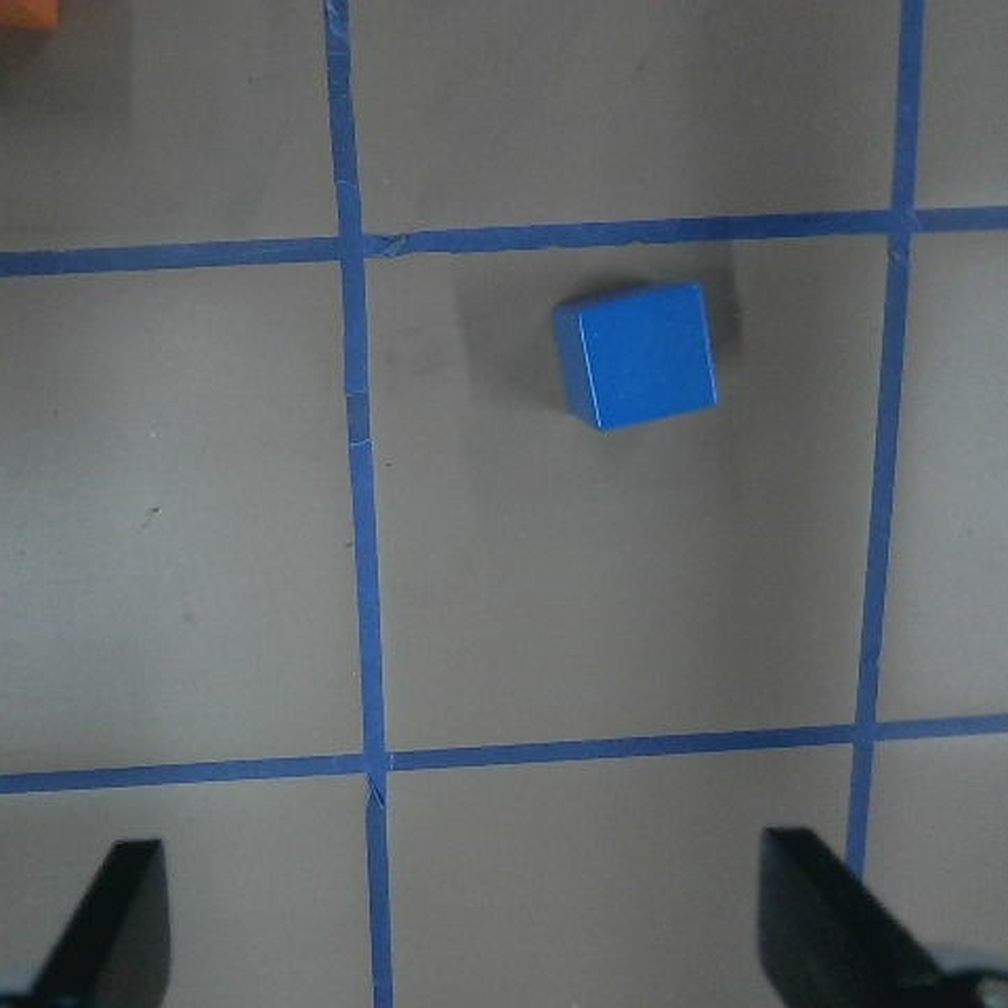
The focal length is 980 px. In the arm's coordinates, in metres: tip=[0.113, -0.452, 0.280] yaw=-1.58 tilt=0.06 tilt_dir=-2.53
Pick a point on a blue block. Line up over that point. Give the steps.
Blue block: at (637, 355)
Where the gripper would land: (391, 533)
Offset right in the picture ≈ 0.094 m
Offset up in the picture ≈ 0.078 m
Picture right, in the arm's axes = (cos(yaw), sin(yaw)) = (cos(-1.58), sin(-1.58)) = (-0.009, -1.000)
Picture up, in the arm's axes = (-sin(yaw), cos(yaw)) = (1.000, -0.009)
Move = offset right × picture right + offset up × picture up = 0.094 × (-0.009, -1.000) + 0.078 × (1.000, -0.009) = (0.077, -0.095) m
Target = tip + move = (0.113, -0.452) + (0.077, -0.095) = (0.190, -0.547) m
Distance to move = √(0.077² + (-0.095)²) = 0.122 m
Lined up before moving (within 0.02 m)? 0.122 ≥ 0.02, so no
